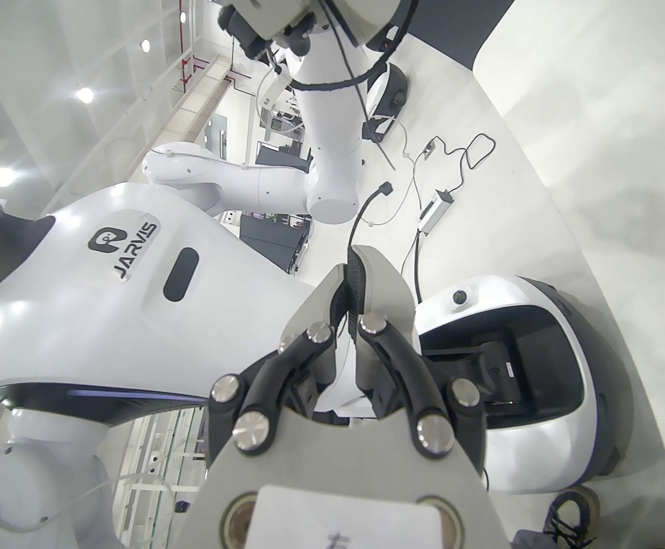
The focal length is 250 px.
Prompt: Compared to the point at x=94, y=206, how much farther from the lens is the power adapter near x=439, y=200?
[A] 45in [B] 95in
Response: A

Prompt: How far are the power adapter near x=439, y=200 and the point at x=122, y=293 from each other?
[A] 57in [B] 90in
Response: A

Prompt: how far is the point at x=118, y=37 from the point at x=291, y=339 in real life
[A] 104in [B] 460in [C] 49in [D] 219in
Response: D

Prompt: What depth does the camera see the point at x=122, y=293 at?
[A] 9in [B] 5in [C] 2in [D] 3in
Response: A

